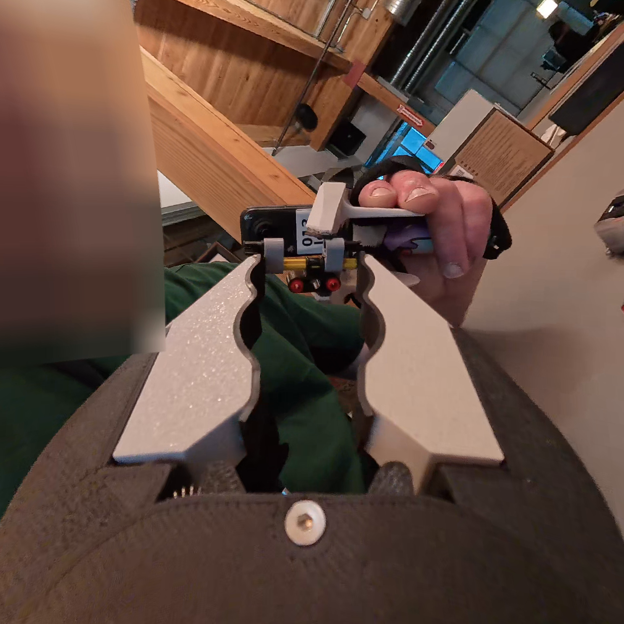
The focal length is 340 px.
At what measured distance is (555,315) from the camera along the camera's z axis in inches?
9.71

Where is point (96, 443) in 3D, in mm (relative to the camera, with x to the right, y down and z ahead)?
(-40, 24, 65)

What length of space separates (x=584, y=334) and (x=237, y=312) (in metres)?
0.22

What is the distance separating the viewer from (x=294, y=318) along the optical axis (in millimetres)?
438

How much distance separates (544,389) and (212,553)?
0.701ft

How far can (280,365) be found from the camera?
348 millimetres

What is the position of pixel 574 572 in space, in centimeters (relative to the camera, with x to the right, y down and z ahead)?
(3.7, 3.6, 5.1)

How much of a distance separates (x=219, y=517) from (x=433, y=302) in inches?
11.00

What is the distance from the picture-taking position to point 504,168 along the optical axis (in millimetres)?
647

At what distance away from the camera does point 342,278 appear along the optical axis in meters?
0.18

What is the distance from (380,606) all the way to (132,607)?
0.03 meters

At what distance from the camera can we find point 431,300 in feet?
0.97

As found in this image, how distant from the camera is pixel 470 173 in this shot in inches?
26.28

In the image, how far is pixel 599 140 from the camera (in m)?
0.46

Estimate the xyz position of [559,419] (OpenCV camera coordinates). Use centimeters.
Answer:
(12.6, 5.3, 17.7)

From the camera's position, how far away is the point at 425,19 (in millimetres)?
4556

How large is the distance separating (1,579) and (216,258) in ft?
2.79
